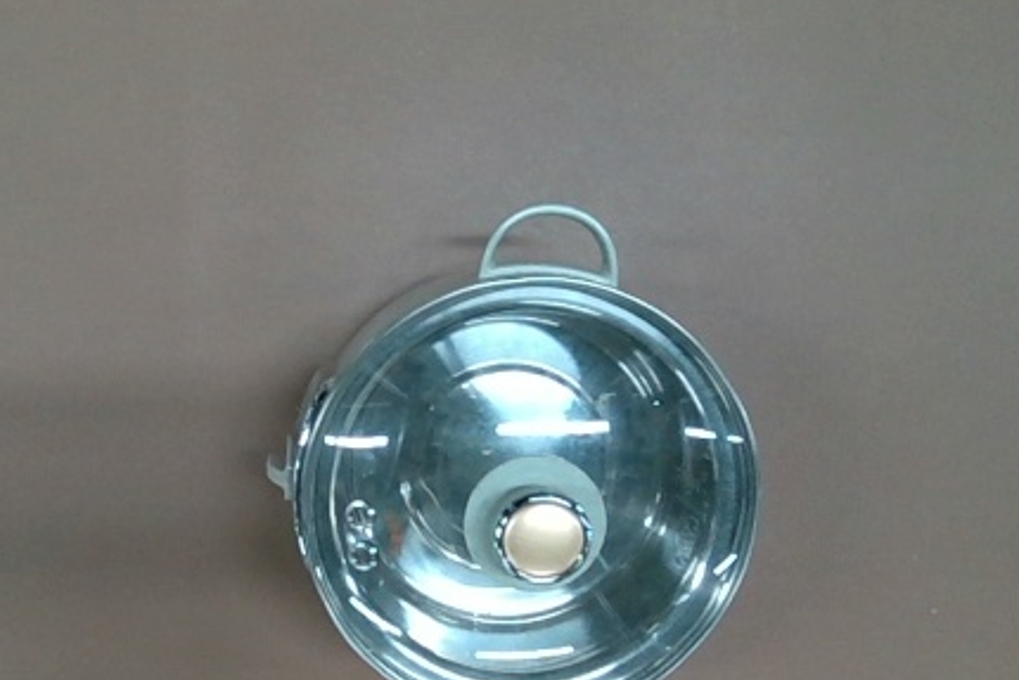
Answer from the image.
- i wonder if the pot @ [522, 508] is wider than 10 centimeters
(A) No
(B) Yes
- B
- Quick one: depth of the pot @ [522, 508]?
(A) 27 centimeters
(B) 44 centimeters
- B
